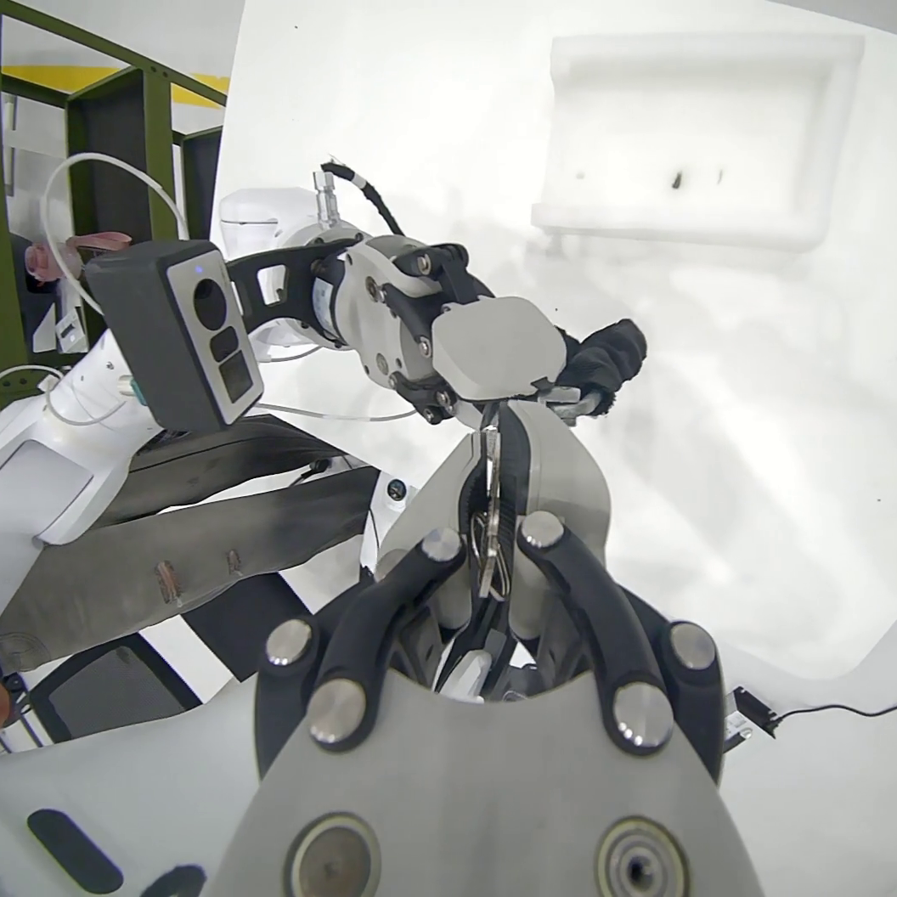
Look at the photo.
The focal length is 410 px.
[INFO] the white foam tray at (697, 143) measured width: 18 centimetres
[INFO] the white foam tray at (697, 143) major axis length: 26 centimetres
